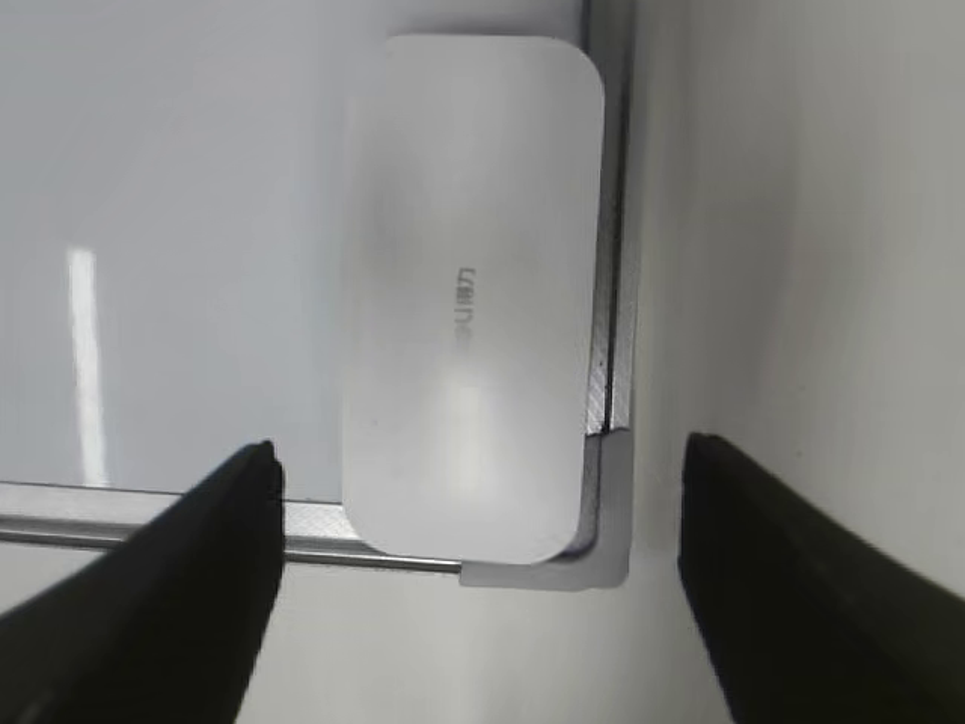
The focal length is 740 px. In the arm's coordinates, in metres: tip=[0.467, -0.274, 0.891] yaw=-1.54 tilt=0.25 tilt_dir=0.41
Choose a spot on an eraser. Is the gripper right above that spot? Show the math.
Eraser: pixel (469, 294)
Where the gripper would land: (499, 377)
Error right in the image ≈ -0.008 m
Error up in the image ≈ 0.021 m
Image right, in the arm's axes = (cos(yaw), sin(yaw)) = (cos(-1.54), sin(-1.54)) = (0.031, -1.000)
Image up, in the arm's axes = (-sin(yaw), cos(yaw)) = (1.000, 0.031)
Move = error right × image right + error up × image up = -0.008 × (0.031, -1.000) + 0.021 × (1.000, 0.031) = (0.021, 0.009) m
Target = tip + move = (0.467, -0.274) + (0.021, 0.009) = (0.488, -0.265) m
Length of the move = √(0.021² + 0.009²) = 0.023 m
Lined up (within 0.02 m)? 0.023 ≥ 0.02, so no
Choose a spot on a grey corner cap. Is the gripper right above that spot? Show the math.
Grey corner cap: pixel (596, 521)
Where the gripper would land: (499, 377)
Error right in the image ≈ 0.027 m
Error up in the image ≈ -0.045 m
Image right, in the arm's axes = (cos(yaw), sin(yaw)) = (cos(-1.54), sin(-1.54)) = (0.031, -1.000)
Image up, in the arm's axes = (-sin(yaw), cos(yaw)) = (1.000, 0.031)
Move = error right × image right + error up × image up = 0.027 × (0.031, -1.000) + (-0.045) × (1.000, 0.031) = (-0.044, -0.028) m
Target = tip + move = (0.467, -0.274) + (-0.044, -0.028) = (0.423, -0.302) m
Length of the move = √((-0.044)² + (-0.028)²) = 0.052 m
Lined up (within 0.02 m)? 0.052 ≥ 0.02, so no
